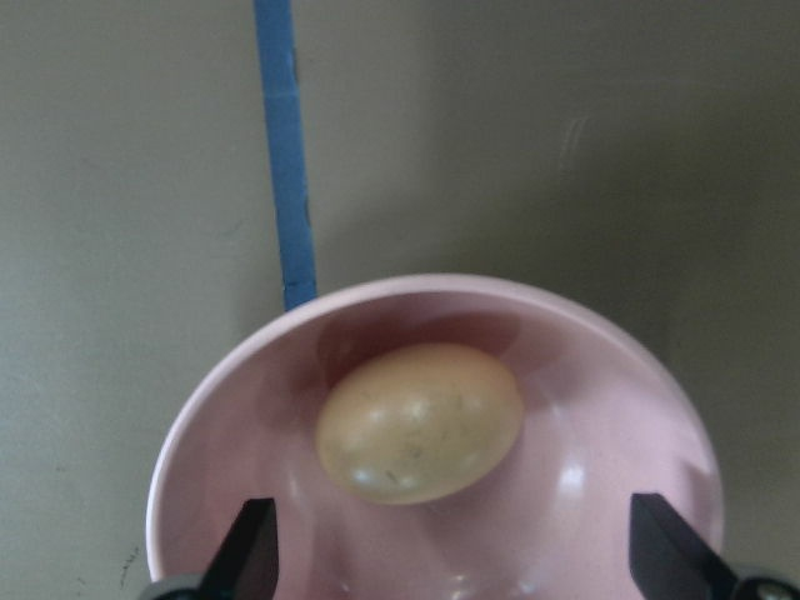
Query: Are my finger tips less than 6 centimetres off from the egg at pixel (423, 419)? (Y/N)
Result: Y
